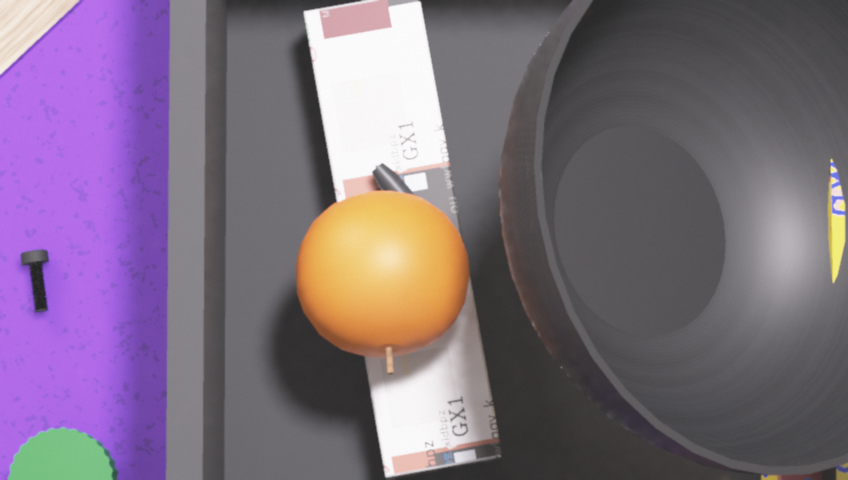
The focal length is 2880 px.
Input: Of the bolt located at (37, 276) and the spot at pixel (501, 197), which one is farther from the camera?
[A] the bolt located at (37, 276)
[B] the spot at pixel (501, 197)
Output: [A] the bolt located at (37, 276)
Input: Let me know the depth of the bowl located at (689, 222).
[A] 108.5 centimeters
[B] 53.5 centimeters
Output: [A] 108.5 centimeters
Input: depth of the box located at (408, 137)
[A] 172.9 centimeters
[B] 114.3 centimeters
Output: [B] 114.3 centimeters
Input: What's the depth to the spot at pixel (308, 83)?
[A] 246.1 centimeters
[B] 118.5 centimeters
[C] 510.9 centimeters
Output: [B] 118.5 centimeters
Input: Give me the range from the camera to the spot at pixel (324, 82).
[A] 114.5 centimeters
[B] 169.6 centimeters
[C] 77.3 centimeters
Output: [A] 114.5 centimeters
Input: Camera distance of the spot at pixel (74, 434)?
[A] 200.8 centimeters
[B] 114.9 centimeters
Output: [B] 114.9 centimeters
